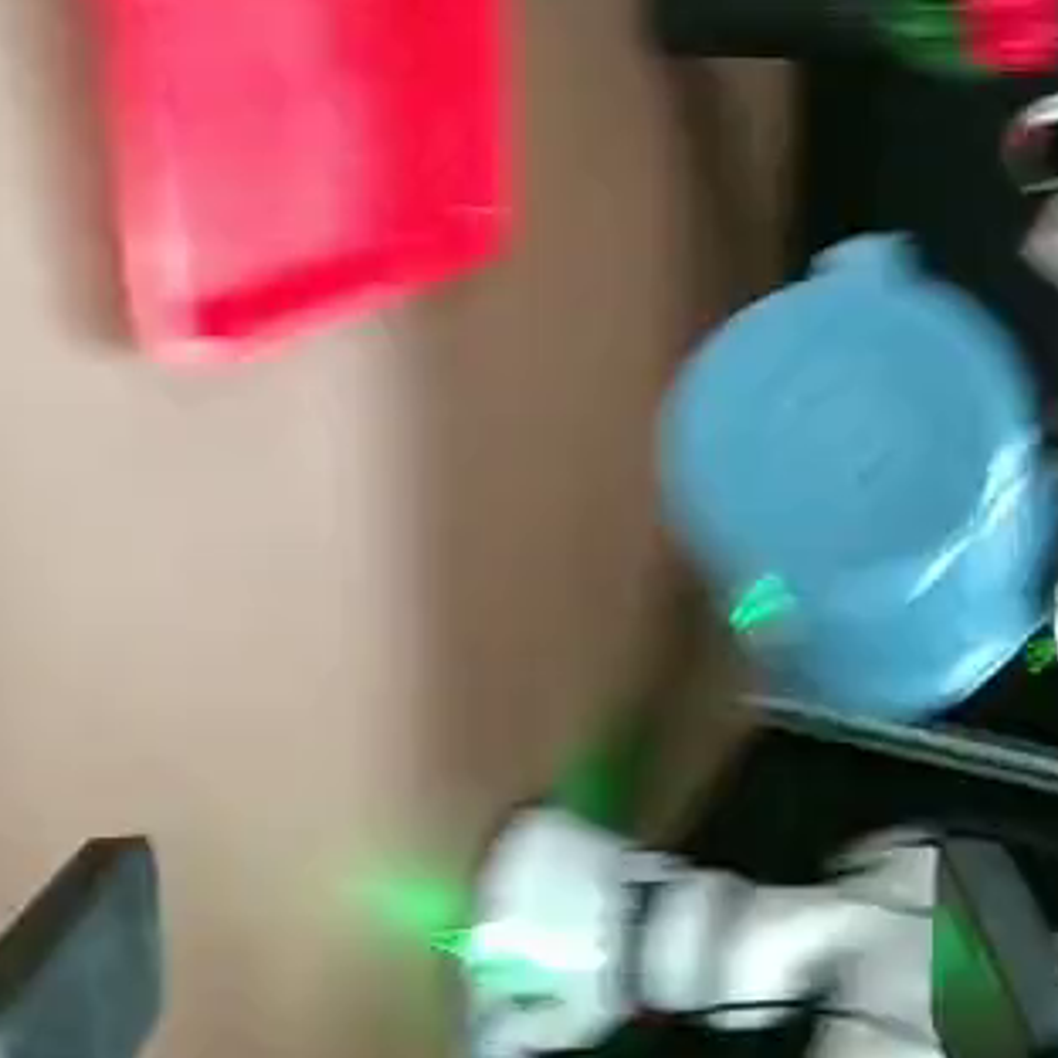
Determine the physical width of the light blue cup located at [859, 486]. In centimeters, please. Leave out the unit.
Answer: 9.1
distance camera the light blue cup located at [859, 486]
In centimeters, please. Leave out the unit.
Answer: 31.9
